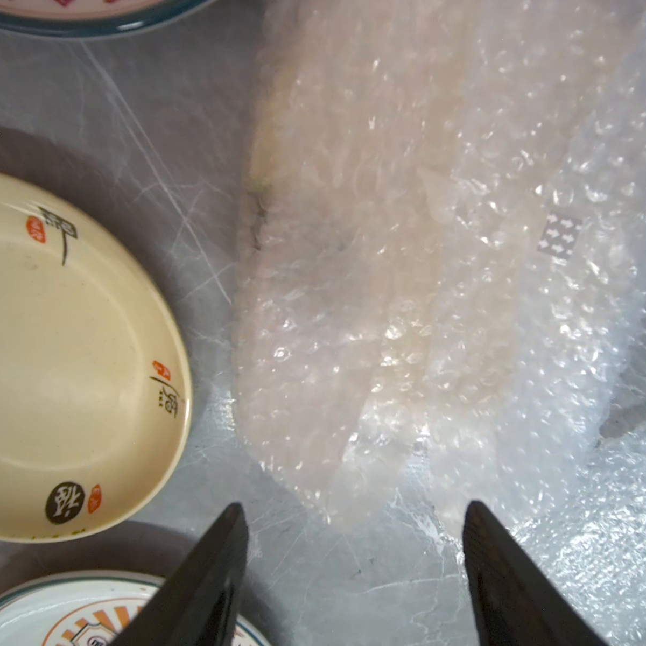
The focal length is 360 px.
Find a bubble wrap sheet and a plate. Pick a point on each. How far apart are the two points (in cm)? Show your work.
Bubble wrap sheet: at (482, 146), depth ≈ 14.5 cm
Plate: at (22, 400), depth ≈ 16.2 cm
Offset across the image ≈ 22.3 cm
Depth offset = 16.2 - 14.5 = 1.7 cm
Straight-line distance = √(offset across the image² + depth offset²) = √(22.3² + 1.7²) = 22.4 cm
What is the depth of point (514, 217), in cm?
15.3
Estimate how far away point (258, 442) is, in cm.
17.8
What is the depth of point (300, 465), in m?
0.183
